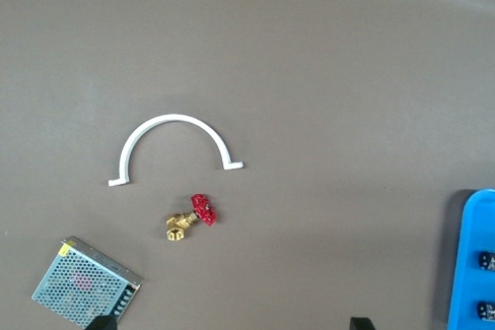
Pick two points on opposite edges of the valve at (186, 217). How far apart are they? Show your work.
Actual size ≈ 7.4 cm
Edges: (167, 227), (211, 206)
Apparent size = sqrt((211 - 167)^2 + (227 - 206)^2) = 49 px
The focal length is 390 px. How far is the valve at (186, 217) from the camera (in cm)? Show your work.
Depth = focal length * actual size / apparent size = 390 * 7.4 / 49 = 58.9 cm
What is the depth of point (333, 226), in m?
0.622
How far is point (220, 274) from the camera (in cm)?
62.1
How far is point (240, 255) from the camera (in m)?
0.620
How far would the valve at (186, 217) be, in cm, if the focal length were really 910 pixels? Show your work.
Depth = focal length * actual size / apparent size = 910 * 7.4 / 49 = 137.4 cm
